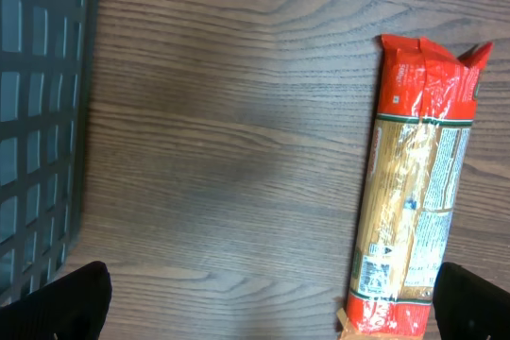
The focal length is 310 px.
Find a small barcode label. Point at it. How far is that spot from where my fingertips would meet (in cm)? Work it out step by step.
Where the fingertips would meet: at (264, 279), depth ≈ 9.5 cm
Small barcode label: at (374, 281), depth ≈ 30.0 cm
Ahead = object depth − fingertip depth = 30.0 − 9.5 = 20.5 cm
Right of the fingertips ≈ 10.6 cm
Down from the fingertips ≈ 7.5 cm
Distance = √(ahead² + right² + down²) = √(20.5² + 10.6² + 7.5²) = 24.3 cm
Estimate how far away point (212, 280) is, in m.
0.329
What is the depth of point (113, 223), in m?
0.311
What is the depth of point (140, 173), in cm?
29.7
